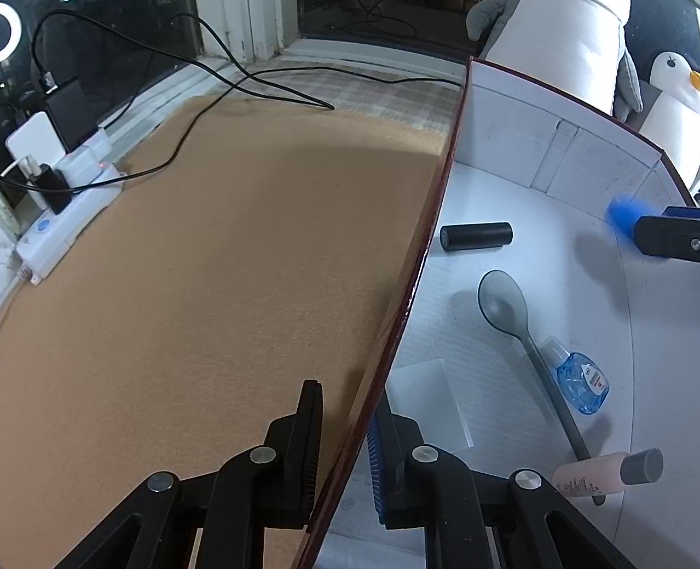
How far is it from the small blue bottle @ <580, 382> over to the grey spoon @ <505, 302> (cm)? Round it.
Best guess: 7 cm.
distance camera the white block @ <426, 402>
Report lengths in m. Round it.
It's about 0.14 m away.
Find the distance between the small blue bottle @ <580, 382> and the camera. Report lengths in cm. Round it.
It's 16 cm away.
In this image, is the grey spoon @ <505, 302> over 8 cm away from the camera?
yes
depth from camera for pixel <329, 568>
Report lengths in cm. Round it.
I'd say 12 cm.
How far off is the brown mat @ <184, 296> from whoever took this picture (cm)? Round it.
Approximately 20 cm.
